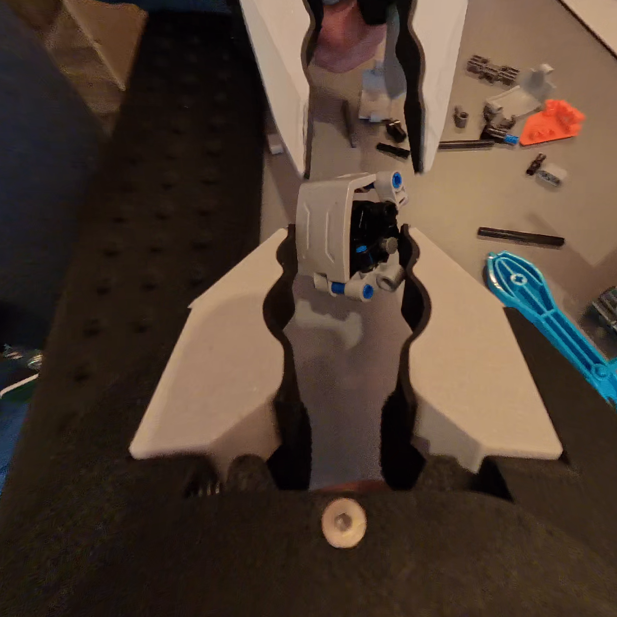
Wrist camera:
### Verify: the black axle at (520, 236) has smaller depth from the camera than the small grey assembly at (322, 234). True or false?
False.

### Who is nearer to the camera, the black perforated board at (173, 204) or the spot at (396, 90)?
spot at (396, 90)

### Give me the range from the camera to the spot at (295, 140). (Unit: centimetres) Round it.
12

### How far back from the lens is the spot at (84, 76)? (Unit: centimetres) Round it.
188

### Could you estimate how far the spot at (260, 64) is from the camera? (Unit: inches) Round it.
5

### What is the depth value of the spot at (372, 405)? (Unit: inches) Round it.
7

